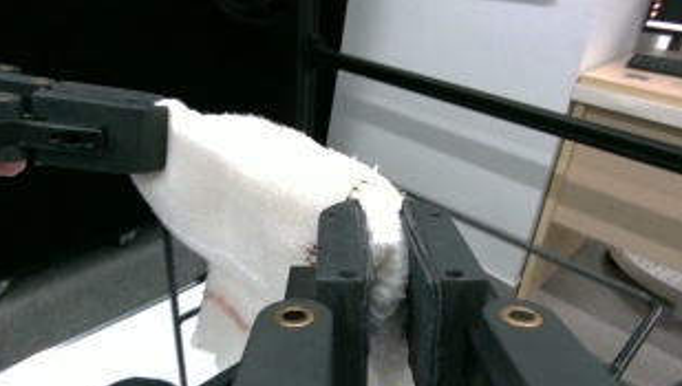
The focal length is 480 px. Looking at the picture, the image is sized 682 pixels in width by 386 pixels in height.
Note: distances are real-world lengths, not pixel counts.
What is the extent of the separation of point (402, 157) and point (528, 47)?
0.563 meters

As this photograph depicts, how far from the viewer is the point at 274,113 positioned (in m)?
1.660

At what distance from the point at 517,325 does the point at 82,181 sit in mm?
1638

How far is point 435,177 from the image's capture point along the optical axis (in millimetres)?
1596

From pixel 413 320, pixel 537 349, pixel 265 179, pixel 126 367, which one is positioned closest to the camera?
pixel 537 349

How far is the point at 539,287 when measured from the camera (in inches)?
63.97

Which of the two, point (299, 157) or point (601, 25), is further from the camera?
point (601, 25)

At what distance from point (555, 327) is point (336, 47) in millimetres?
1555

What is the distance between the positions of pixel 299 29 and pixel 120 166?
1.306 meters

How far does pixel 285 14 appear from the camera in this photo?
1394mm

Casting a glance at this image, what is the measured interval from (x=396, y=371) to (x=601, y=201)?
4.514 ft

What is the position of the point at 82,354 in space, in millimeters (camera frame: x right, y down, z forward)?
(-258, 161, 470)

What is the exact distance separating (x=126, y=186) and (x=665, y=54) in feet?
5.593

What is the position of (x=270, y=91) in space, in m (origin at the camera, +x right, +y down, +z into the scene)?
(-0.242, -0.347, 1.655)

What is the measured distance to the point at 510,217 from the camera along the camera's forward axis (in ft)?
4.739

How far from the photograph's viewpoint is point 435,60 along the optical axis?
1.443m

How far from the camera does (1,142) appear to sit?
0.474ft

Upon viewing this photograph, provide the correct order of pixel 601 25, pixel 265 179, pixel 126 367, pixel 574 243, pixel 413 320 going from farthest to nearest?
pixel 574 243
pixel 601 25
pixel 126 367
pixel 265 179
pixel 413 320

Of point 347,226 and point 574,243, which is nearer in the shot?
point 347,226

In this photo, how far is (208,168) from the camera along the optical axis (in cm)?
15.6

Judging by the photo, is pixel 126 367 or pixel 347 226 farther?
pixel 126 367

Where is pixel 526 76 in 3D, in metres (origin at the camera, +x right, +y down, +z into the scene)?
(0.487, -0.307, 1.271)

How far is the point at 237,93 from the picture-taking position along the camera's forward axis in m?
1.568
